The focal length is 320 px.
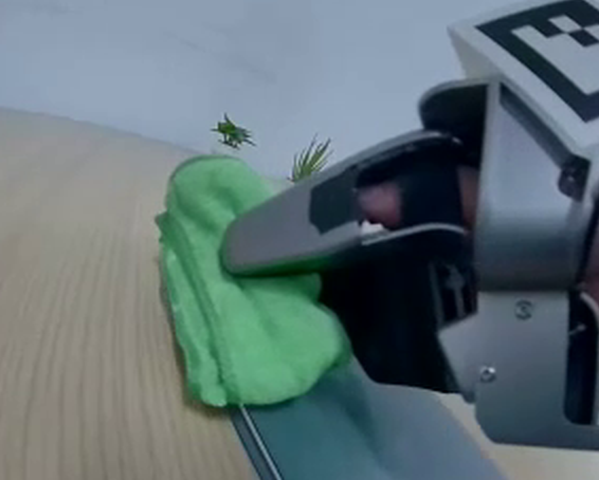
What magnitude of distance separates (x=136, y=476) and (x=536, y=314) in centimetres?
15.6

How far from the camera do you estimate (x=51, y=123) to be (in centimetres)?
54.6

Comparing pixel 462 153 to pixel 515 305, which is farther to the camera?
pixel 462 153

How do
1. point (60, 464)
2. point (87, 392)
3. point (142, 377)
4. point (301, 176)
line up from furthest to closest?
1. point (301, 176)
2. point (142, 377)
3. point (87, 392)
4. point (60, 464)

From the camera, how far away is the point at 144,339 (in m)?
0.158

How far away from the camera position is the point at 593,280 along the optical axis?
97 millimetres

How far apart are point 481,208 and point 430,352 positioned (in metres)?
0.072

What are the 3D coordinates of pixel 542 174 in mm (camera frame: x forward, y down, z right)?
(89, -26, 74)

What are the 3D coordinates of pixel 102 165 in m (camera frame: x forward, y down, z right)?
(0.404, -0.110, -0.253)

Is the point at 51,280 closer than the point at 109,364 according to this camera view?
No

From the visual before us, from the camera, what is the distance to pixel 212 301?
0.147 metres

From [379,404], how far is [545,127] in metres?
0.160

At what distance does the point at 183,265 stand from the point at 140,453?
0.096 m

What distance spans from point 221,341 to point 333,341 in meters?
0.052

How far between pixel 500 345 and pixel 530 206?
0.046 m

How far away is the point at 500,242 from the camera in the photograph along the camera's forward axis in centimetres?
9.0

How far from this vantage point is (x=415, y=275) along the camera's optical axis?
0.451 ft

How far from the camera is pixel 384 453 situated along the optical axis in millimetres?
131

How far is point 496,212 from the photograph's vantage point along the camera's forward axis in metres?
0.091

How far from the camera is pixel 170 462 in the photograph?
0.324 feet

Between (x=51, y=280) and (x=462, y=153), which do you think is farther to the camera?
(x=51, y=280)

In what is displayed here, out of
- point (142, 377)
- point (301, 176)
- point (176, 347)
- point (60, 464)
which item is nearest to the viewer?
point (60, 464)

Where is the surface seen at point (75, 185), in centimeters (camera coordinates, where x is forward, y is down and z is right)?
(31.6, -7.2, -23.3)
